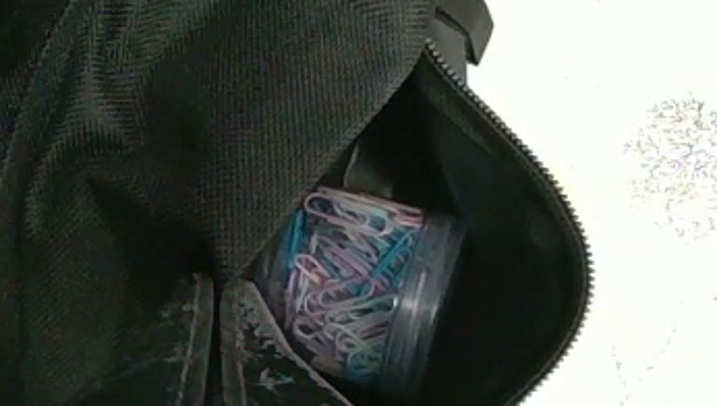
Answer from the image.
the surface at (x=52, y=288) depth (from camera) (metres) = 0.162
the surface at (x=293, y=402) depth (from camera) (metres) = 0.091
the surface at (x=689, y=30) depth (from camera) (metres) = 0.338
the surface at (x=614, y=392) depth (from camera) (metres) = 0.337
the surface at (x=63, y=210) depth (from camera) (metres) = 0.159
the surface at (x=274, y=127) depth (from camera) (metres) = 0.159
